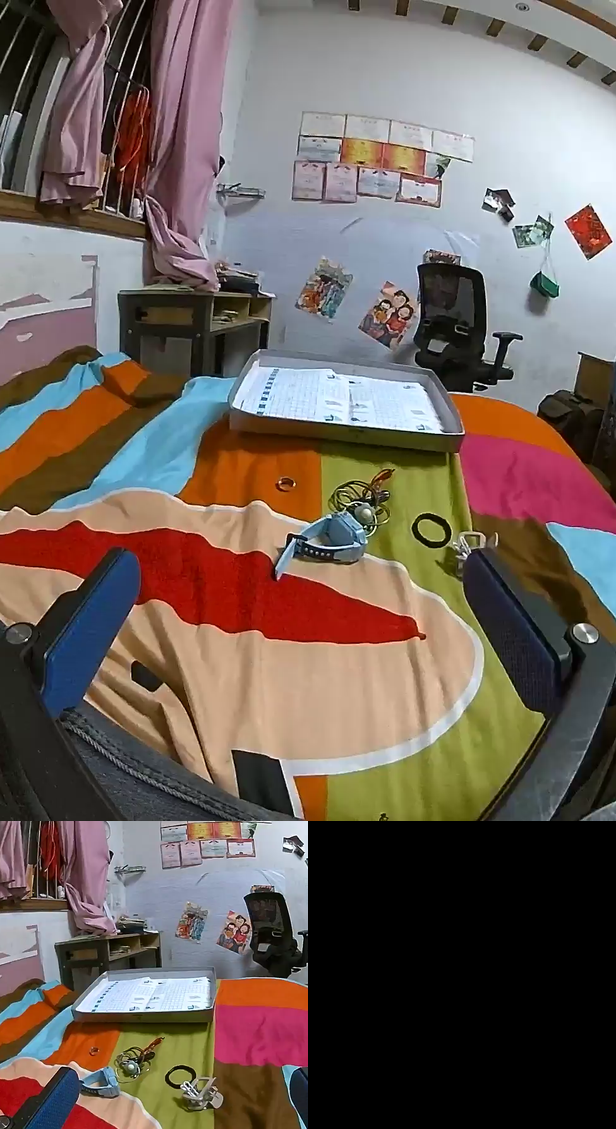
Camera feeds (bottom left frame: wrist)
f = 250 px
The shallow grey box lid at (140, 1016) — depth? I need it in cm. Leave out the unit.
53.9
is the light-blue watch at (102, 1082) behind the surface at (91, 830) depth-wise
No.
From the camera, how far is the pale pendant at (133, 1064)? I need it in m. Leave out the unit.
0.441
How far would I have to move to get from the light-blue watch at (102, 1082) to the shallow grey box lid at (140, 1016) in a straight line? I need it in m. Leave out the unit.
0.178
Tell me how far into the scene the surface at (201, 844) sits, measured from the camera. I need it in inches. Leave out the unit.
89.2
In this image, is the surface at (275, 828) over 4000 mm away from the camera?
No.
